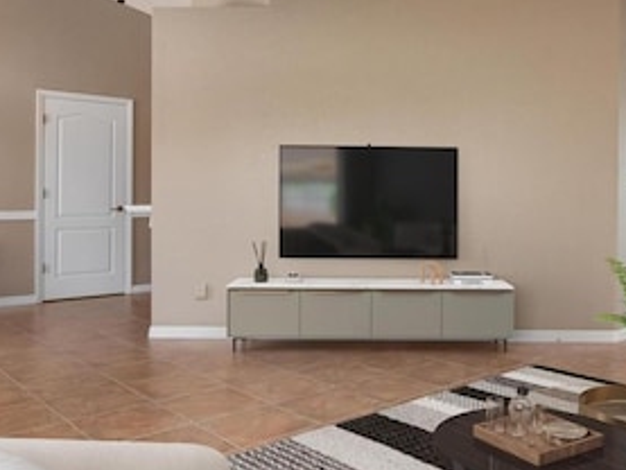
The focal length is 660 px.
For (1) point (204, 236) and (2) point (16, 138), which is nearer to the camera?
(1) point (204, 236)

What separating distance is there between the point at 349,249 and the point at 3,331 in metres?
2.95

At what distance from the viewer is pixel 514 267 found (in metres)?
4.96

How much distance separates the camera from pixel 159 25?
519cm

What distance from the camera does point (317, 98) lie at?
199 inches

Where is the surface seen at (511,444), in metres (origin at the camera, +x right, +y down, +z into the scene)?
(0.56, 0.58, 1.83)

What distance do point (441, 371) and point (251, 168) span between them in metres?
2.13

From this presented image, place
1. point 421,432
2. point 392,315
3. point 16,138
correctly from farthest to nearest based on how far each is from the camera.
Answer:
point 16,138
point 392,315
point 421,432

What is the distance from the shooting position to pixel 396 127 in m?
5.00

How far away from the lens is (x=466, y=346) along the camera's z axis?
480cm

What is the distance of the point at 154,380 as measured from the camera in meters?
4.19

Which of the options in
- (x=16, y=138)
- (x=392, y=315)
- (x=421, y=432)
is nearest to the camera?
(x=421, y=432)

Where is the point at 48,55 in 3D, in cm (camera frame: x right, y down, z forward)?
(-266, -186, 697)

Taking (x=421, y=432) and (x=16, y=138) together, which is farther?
(x=16, y=138)

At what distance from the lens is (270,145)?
5.13m

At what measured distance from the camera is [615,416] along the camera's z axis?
2.25 metres

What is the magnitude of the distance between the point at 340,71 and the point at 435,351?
2.23m

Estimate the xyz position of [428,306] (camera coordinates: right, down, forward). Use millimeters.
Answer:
(833, 496, 4626)

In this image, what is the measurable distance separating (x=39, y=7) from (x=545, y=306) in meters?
5.69

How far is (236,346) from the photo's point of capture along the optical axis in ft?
16.2

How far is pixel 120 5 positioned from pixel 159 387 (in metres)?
4.97

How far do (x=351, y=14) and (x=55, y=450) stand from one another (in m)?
4.24

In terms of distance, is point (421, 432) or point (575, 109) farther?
point (575, 109)
